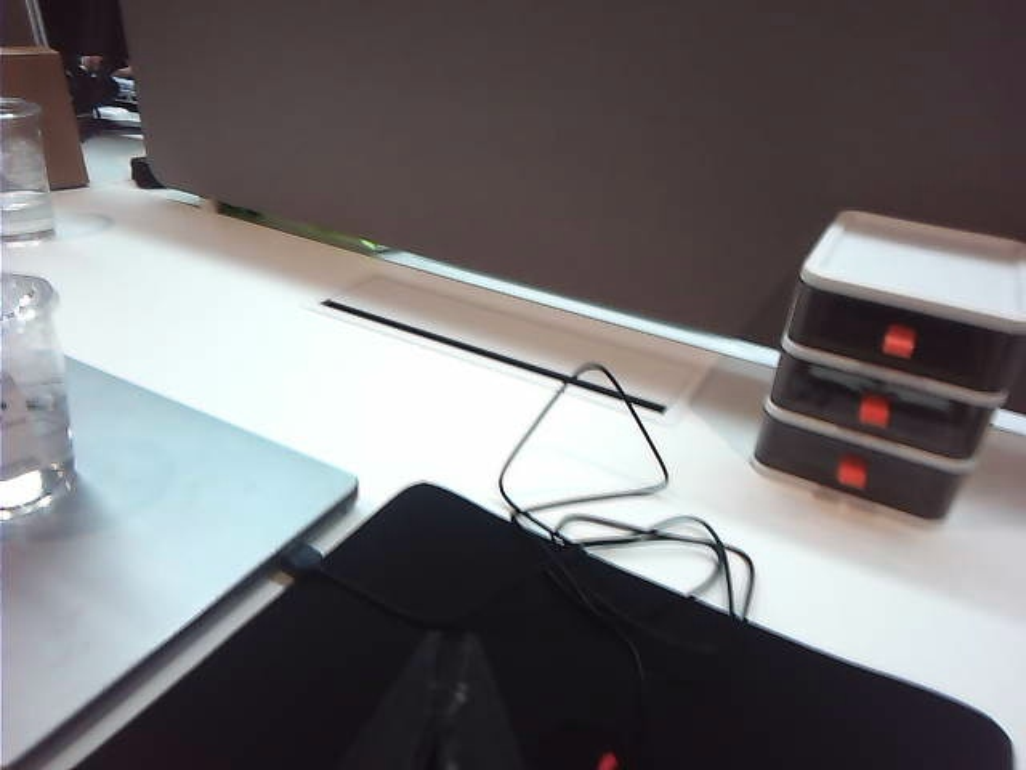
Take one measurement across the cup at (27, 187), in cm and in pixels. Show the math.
Physical size: about 15.4 cm
Edge pixels: (27, 101), (27, 241)
Apparent size = 241 - 101 = 140 px
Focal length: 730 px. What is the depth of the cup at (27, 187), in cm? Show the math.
Depth = focal length * physical size / apparent size = 730 * 15.4 / 140 = 80.3 cm
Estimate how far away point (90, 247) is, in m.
0.83
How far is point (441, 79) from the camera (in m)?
0.70
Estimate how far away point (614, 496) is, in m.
0.49
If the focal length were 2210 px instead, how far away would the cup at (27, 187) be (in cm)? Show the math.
Depth = focal length * physical size / apparent size = 2210 * 15.4 / 140 = 243.1 cm
